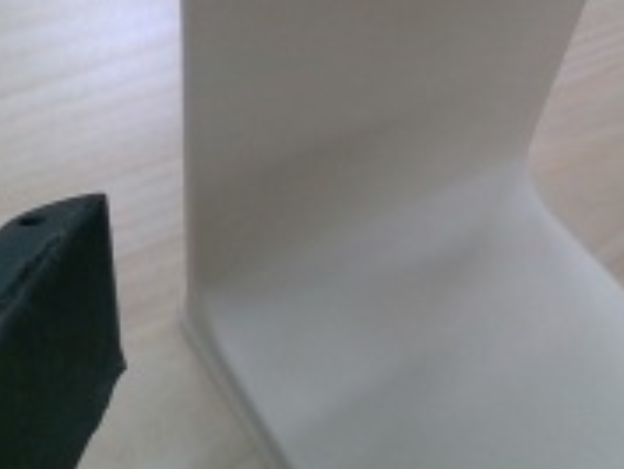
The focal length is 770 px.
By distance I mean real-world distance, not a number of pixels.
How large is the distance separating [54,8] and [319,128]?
157 mm

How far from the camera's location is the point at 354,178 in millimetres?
193

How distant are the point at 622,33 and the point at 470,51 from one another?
158mm

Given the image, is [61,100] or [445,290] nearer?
[445,290]

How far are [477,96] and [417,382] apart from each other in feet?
0.242

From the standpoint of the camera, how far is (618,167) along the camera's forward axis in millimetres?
253

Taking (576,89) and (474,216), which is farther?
(576,89)

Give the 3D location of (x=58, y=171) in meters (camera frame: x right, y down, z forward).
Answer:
(-0.076, -0.019, 0.229)

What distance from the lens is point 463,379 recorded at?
19.1 cm

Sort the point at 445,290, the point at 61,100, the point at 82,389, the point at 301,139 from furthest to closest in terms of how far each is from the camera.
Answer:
the point at 61,100, the point at 445,290, the point at 301,139, the point at 82,389

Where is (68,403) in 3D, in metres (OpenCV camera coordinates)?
(-0.026, 0.018, 0.084)

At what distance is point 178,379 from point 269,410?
0.081ft

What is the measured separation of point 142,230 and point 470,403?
10.0 cm

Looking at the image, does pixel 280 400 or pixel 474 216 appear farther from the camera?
pixel 474 216

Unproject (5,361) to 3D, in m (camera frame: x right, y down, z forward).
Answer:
(-0.028, 0.012, 0.072)

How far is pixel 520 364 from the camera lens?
195 mm

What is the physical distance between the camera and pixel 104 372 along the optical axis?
0.306 ft

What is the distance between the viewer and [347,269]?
8.09 inches

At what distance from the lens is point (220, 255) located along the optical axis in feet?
0.622

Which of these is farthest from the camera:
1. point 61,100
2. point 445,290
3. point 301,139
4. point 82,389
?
point 61,100

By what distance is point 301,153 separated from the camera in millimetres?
178

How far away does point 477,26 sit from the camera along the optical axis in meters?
0.177

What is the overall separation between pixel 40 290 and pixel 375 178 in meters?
0.128
